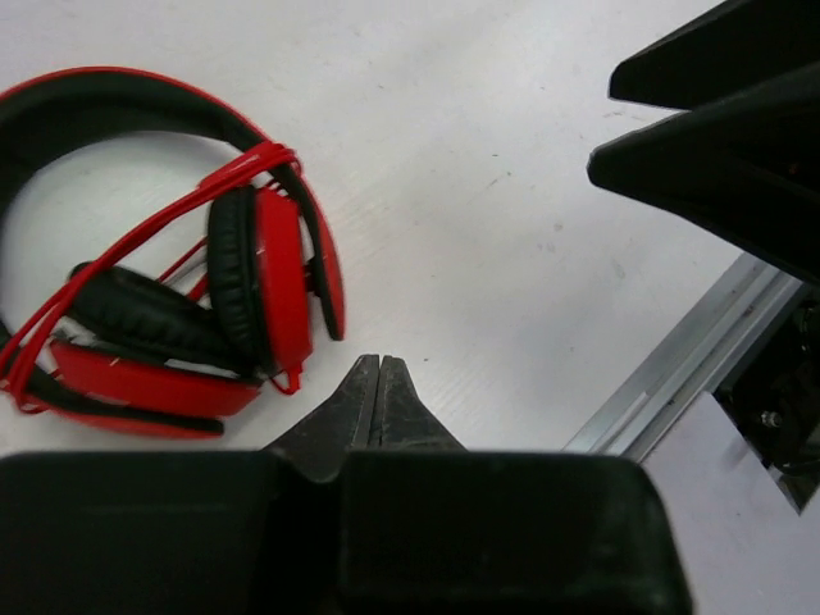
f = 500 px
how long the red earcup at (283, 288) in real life 3.2 in
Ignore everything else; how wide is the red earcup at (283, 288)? 0.7 in
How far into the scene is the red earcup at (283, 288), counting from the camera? 7.8 in
